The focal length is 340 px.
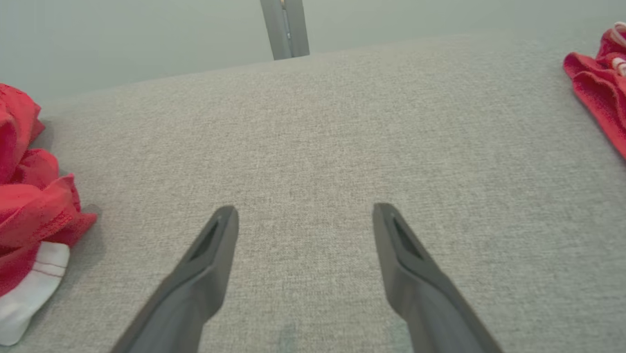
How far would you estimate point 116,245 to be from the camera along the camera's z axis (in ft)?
0.614

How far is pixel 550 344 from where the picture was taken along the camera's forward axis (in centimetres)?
12.9

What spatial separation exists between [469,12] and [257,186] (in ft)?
2.035

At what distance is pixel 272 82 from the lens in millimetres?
321

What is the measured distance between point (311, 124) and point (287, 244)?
0.107 meters

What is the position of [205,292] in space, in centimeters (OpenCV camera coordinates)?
(-2.6, 2.8, 7.9)

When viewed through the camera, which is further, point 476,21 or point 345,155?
point 476,21

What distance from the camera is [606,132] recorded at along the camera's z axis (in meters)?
0.205

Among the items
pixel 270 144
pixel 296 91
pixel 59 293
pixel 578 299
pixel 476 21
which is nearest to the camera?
pixel 578 299

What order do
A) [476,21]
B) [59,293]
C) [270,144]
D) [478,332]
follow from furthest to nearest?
[476,21] → [270,144] → [59,293] → [478,332]

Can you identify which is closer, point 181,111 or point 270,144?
point 270,144

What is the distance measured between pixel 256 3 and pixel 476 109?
0.515 meters

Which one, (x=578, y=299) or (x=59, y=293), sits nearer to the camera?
(x=578, y=299)

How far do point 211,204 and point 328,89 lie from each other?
14.6cm

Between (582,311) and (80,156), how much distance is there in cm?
33.1

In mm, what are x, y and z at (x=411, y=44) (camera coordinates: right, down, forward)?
(99, -134, 356)

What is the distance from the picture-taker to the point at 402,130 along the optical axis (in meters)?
0.232

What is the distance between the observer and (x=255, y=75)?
34.6 centimetres

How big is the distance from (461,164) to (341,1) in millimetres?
529

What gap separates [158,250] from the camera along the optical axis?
0.591ft

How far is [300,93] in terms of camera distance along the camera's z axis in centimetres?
29.3

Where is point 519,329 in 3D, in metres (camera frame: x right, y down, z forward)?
(0.081, 0.060, 0.134)

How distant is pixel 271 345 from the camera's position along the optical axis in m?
0.139
